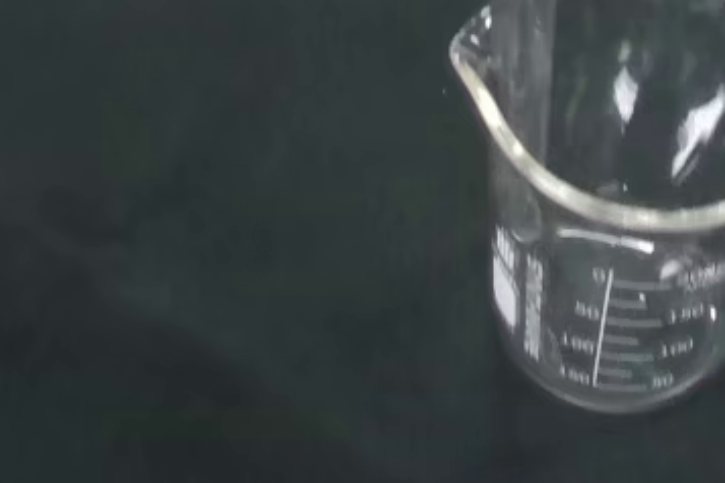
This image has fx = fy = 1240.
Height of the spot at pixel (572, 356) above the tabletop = 2.9 centimeters
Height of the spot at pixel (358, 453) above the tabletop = 0.0 centimeters
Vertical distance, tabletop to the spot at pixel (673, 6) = 8.9 centimeters
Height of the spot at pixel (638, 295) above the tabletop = 6.5 centimeters
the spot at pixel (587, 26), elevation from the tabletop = 8.4 centimeters
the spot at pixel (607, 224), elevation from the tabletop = 9.4 centimeters
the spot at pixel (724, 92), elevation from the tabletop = 7.5 centimeters
